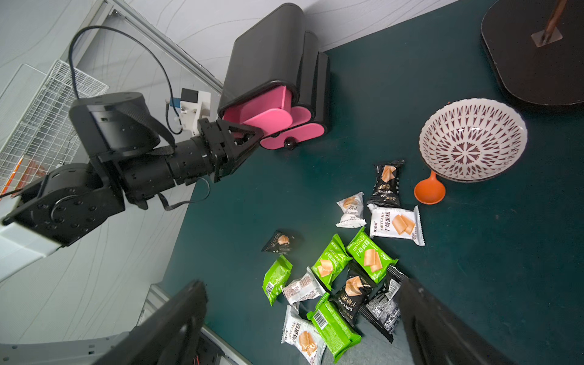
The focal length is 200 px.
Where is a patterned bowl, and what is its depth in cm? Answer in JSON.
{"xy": [473, 142], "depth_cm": 30.7}
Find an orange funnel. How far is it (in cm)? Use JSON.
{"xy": [429, 191], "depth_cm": 32.8}
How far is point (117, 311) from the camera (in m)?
0.640
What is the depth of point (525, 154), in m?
0.286
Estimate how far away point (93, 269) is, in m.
0.586
